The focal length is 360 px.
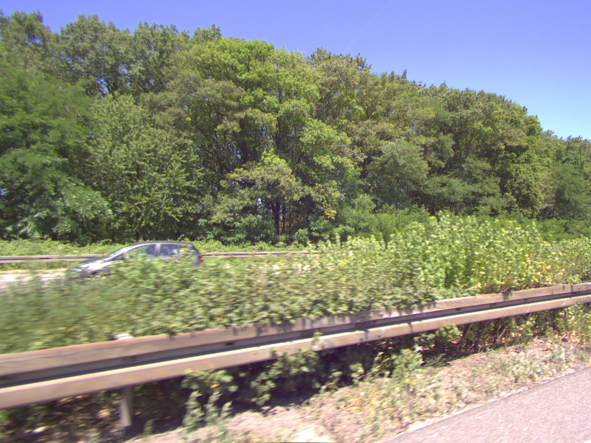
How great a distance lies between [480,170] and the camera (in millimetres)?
48245

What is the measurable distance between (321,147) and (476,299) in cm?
3016

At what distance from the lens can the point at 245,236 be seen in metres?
30.8

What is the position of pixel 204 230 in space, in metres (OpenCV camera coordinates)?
(-7.67, 0.76, 30.78)

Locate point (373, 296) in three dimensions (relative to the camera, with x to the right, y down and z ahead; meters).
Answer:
(0.73, 0.68, 3.37)

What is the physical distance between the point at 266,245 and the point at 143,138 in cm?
1150

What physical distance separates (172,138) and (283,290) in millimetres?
28143

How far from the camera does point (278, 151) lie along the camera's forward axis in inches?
1398

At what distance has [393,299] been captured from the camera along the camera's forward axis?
11.3 feet

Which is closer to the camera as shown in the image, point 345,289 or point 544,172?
point 345,289

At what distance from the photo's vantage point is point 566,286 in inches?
203

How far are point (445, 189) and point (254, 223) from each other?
1115 inches

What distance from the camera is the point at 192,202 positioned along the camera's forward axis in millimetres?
29794

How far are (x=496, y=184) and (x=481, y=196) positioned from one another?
3891mm

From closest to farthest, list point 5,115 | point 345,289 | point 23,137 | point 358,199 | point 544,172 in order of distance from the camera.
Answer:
point 345,289, point 5,115, point 23,137, point 358,199, point 544,172

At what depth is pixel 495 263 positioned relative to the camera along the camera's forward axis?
4.23 meters

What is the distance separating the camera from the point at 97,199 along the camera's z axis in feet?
78.3

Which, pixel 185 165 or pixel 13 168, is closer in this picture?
pixel 13 168

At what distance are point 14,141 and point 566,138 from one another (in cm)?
8327

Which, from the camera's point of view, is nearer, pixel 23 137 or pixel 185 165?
pixel 23 137

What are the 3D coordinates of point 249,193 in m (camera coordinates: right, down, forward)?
(-3.59, -2.13, 28.88)

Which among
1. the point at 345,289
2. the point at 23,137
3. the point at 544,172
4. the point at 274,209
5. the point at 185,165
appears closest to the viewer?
the point at 345,289

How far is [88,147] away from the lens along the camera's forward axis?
25.0m
